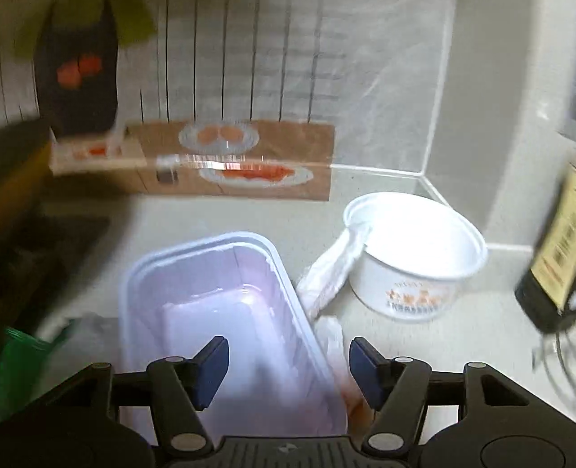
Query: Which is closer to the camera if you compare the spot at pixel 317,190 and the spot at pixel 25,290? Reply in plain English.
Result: Depth-wise, of the spot at pixel 317,190 and the spot at pixel 25,290, the nearer is the spot at pixel 25,290.
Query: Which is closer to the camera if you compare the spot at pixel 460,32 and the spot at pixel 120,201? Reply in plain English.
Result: Depth-wise, of the spot at pixel 460,32 and the spot at pixel 120,201, the nearer is the spot at pixel 460,32.
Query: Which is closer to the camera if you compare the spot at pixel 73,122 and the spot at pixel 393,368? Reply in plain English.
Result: Depth-wise, of the spot at pixel 73,122 and the spot at pixel 393,368, the nearer is the spot at pixel 393,368.
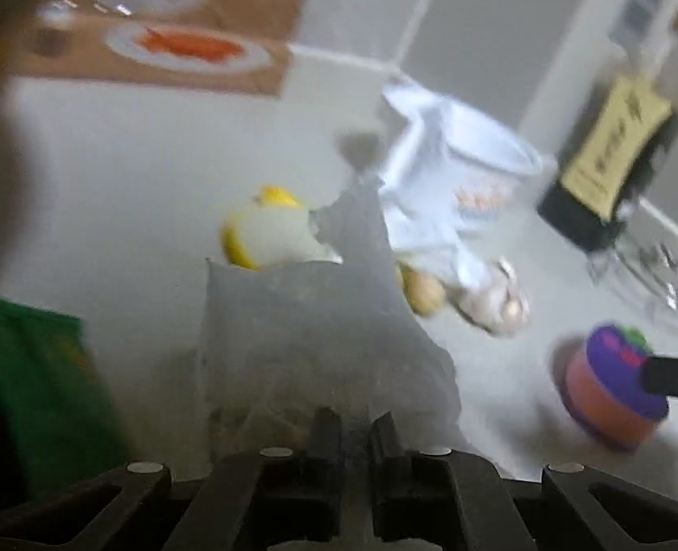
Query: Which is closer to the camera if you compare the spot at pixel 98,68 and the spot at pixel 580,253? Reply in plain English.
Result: Depth-wise, of the spot at pixel 98,68 and the spot at pixel 580,253, the nearer is the spot at pixel 98,68.
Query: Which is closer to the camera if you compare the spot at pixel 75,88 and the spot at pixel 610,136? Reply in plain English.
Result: Depth-wise, of the spot at pixel 75,88 and the spot at pixel 610,136, the nearer is the spot at pixel 75,88.
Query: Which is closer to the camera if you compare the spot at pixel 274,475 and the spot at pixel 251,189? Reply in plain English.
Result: Depth-wise, of the spot at pixel 274,475 and the spot at pixel 251,189, the nearer is the spot at pixel 274,475.
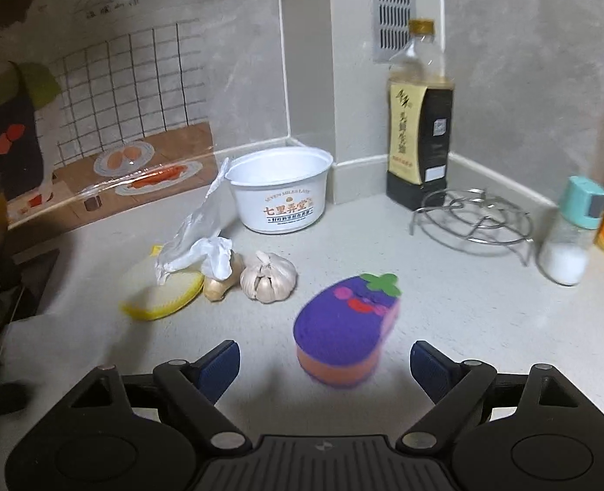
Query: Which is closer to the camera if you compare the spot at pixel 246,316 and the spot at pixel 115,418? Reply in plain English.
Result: Depth-wise, of the spot at pixel 246,316 and the spot at pixel 115,418, the nearer is the spot at pixel 115,418.
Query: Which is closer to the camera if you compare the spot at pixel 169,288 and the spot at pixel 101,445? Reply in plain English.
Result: Depth-wise, of the spot at pixel 169,288 and the spot at pixel 101,445, the nearer is the spot at pixel 101,445.
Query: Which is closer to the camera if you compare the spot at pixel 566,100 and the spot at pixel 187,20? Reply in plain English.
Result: Depth-wise, of the spot at pixel 566,100 and the spot at pixel 187,20, the nearer is the spot at pixel 566,100.
